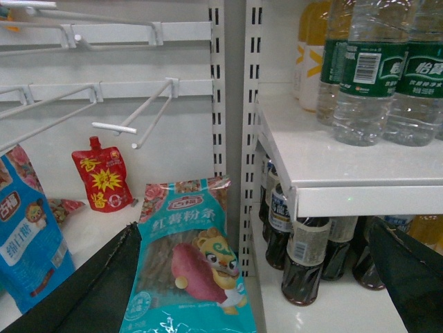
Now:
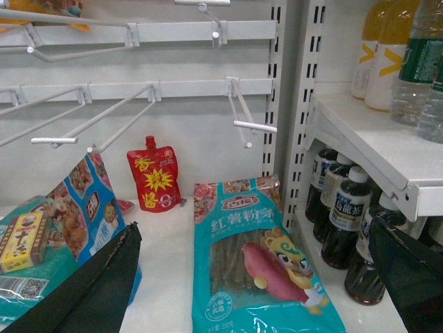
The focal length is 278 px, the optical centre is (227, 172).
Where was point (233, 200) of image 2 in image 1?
[179, 201]
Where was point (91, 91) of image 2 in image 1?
[32, 91]
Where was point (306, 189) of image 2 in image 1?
[259, 189]
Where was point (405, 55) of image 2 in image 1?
[323, 56]
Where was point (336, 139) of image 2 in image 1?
[265, 139]
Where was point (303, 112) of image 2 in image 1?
[250, 113]
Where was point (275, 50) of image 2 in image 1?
[217, 51]
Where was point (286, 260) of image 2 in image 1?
[214, 260]
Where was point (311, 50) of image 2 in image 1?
[252, 51]
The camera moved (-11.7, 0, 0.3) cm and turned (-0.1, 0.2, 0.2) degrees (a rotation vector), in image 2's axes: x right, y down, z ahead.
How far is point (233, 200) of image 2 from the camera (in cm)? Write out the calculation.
In image 1: (179, 201)
Lens distortion: small
Without the rotation = (179, 201) rotated by (0.1, -0.2, -0.2) degrees = (178, 201)
Parallax in x = 178 - 233 = -55 px
Pixels from centre = 178 - 227 = -49 px
Depth = (focal length * move right - pixels from centre * move ahead) / parallax = (278 * (-11.7) - (-49) * 0.3) / (-55) = (-3252.6 - (-14.7)) / (-55) = -3237.9 / (-55) = 58.9 cm
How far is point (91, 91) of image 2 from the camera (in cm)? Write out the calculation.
In image 1: (32, 91)
Lens distortion: small
Without the rotation = (32, 91) rotated by (0.1, -0.2, -0.2) degrees = (30, 91)
Parallax in x = 30 - 91 = -61 px
Pixels from centre = 30 - 227 = -197 px
Depth = (focal length * move right - pixels from centre * move ahead) / parallax = (278 * (-11.7) - (-197) * 0.3) / (-61) = (-3252.6 - (-59.1)) / (-61) = -3193.5 / (-61) = 52.4 cm
